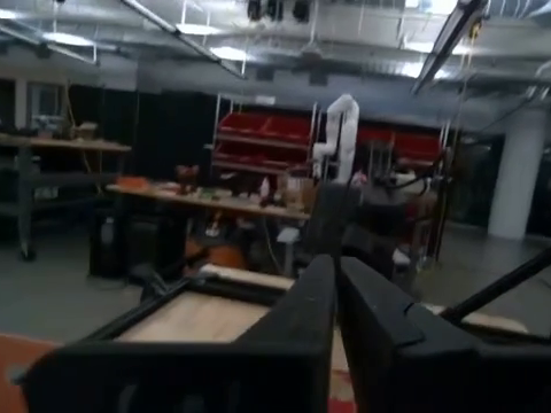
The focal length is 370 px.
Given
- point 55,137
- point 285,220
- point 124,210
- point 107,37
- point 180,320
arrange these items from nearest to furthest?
point 180,320 → point 285,220 → point 124,210 → point 55,137 → point 107,37

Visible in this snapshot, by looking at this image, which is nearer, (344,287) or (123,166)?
(344,287)

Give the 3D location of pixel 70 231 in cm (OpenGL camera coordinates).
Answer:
(-227.7, -27.7, -432.8)

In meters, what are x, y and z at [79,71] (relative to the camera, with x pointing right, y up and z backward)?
(-2.235, 1.548, -4.446)

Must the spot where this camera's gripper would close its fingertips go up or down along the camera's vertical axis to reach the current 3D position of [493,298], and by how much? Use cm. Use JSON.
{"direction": "down", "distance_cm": 14.3}

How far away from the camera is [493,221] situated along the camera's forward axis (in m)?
4.254

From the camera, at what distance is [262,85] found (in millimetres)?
4314

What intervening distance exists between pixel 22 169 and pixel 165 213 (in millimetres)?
1467

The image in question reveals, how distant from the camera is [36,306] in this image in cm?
254.8

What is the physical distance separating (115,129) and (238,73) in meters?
1.484

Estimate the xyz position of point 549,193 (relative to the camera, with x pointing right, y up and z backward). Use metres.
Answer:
(3.191, 0.155, -4.048)

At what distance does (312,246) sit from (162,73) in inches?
124.21

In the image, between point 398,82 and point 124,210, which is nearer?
point 124,210

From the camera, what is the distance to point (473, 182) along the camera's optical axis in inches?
168.74

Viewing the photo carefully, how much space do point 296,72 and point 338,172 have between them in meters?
2.141

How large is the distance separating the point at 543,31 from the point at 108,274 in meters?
4.342

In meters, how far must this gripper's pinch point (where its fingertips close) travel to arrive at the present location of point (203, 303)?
0.667

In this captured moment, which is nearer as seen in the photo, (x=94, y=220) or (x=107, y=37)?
(x=94, y=220)

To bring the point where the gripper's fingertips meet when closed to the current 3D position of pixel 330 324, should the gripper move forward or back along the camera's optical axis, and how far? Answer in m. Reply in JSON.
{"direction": "back", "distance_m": 0.041}

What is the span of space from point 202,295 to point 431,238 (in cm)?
312.5

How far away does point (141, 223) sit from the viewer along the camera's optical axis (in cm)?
301.4

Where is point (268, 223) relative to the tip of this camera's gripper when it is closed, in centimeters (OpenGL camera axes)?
(-7.3, -11.2, -286.1)

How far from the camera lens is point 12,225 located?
3.837 metres

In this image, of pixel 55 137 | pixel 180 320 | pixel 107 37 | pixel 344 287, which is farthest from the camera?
pixel 107 37

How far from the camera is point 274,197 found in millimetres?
3034

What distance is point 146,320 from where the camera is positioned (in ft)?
2.121

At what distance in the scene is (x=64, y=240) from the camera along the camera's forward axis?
13.190 feet
